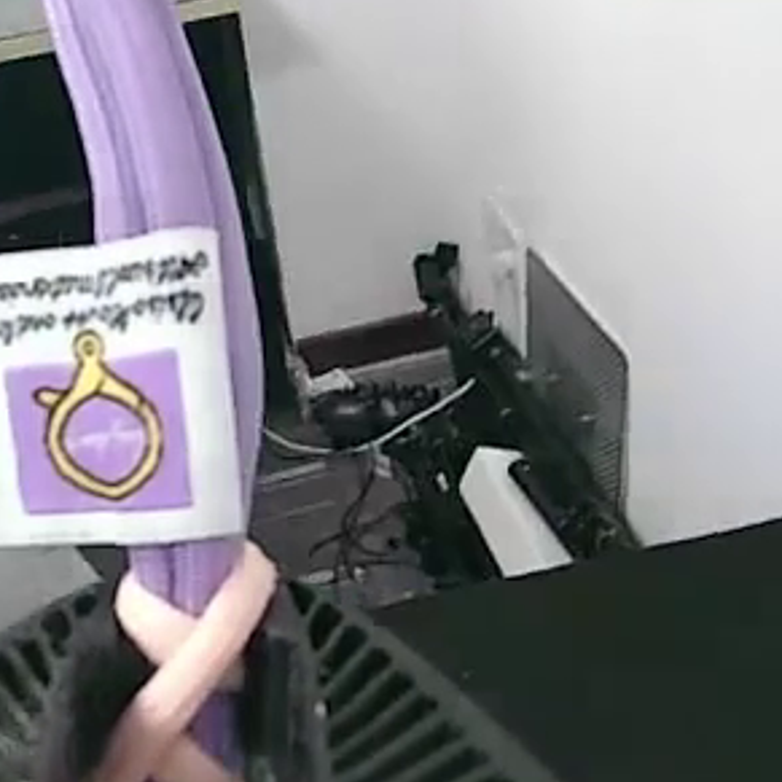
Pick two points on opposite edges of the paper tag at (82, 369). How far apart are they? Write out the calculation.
Real size ~ 3.1 cm
Opposite edges: (71, 247), (98, 541)
Apparent size = sqrt((98 - 71)**2 + (541 - 247)**2) = 295 px
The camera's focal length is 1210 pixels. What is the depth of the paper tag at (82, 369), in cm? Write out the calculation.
Depth = focal length * real size / apparent size = 1210 * 3.1 / 295 = 12.7 cm
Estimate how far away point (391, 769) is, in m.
0.102
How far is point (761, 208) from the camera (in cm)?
84.5
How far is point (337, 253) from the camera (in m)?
1.813
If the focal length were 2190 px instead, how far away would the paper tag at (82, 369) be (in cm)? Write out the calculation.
Depth = focal length * real size / apparent size = 2190 * 3.1 / 295 = 23.0 cm
